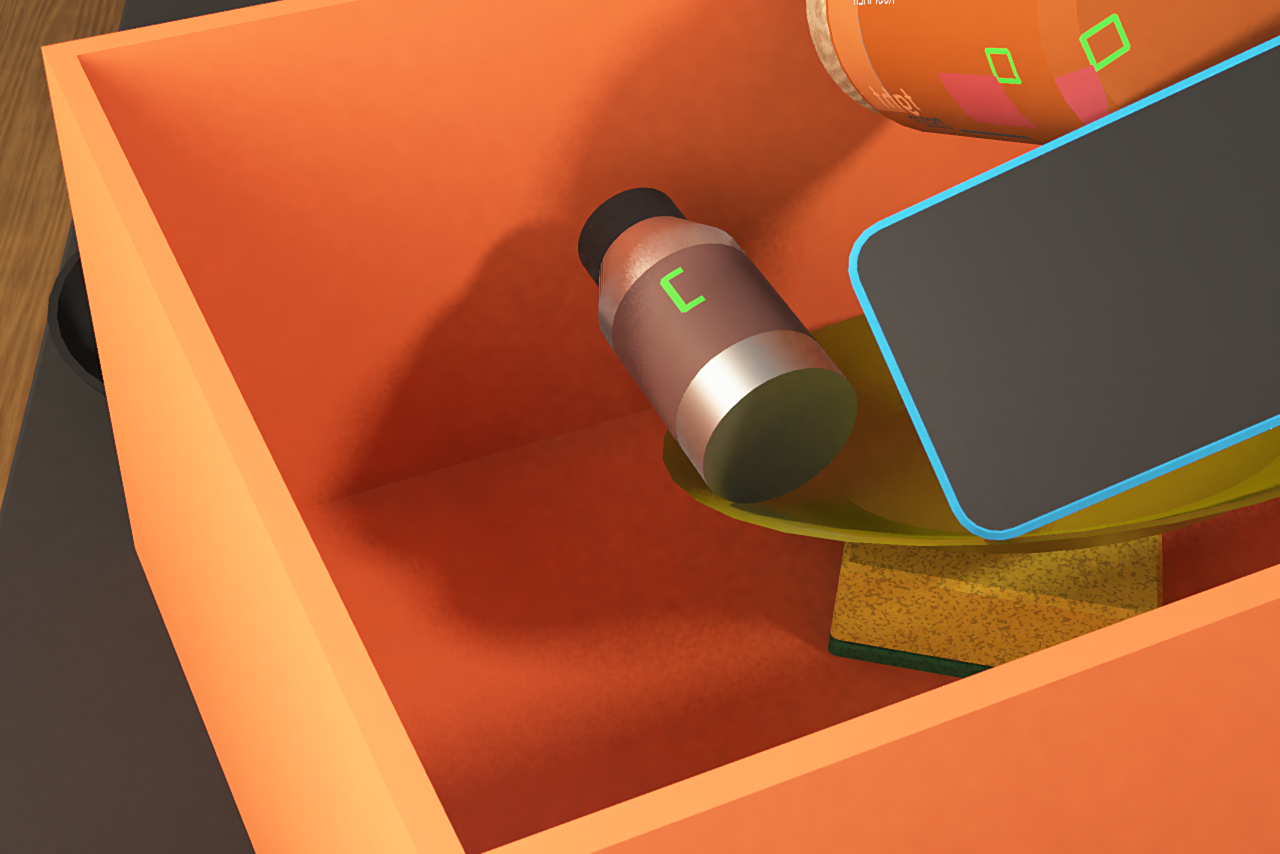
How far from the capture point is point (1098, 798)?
365 millimetres

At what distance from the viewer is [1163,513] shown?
46.0 centimetres

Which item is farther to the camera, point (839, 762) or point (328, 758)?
point (328, 758)

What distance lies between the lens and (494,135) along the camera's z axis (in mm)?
528

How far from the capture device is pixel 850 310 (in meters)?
0.639

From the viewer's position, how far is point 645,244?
49.5 cm

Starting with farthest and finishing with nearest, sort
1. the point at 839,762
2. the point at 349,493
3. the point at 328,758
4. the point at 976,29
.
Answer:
the point at 349,493, the point at 976,29, the point at 328,758, the point at 839,762

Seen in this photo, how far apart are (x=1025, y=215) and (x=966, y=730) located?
138mm

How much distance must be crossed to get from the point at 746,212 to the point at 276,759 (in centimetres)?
24.6

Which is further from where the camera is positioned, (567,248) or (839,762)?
(567,248)

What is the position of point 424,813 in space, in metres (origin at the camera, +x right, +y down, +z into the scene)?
(-0.034, 0.060, 0.303)

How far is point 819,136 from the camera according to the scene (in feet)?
1.910

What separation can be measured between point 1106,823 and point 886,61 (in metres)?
0.209

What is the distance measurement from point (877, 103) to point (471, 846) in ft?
0.727

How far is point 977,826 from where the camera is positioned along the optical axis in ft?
1.149

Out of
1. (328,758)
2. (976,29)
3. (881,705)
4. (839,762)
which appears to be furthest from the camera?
(881,705)

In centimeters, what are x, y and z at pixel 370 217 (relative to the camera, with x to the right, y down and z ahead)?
(-7.3, -5.7, 52.7)

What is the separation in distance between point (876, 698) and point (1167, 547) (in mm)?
113

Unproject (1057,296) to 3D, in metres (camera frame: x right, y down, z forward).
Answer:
(0.090, -0.028, 0.419)

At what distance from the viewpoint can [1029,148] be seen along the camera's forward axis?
62.7 centimetres

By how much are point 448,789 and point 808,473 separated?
12.7 cm

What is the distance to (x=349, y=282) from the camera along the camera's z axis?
53.9cm

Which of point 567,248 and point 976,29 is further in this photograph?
point 567,248
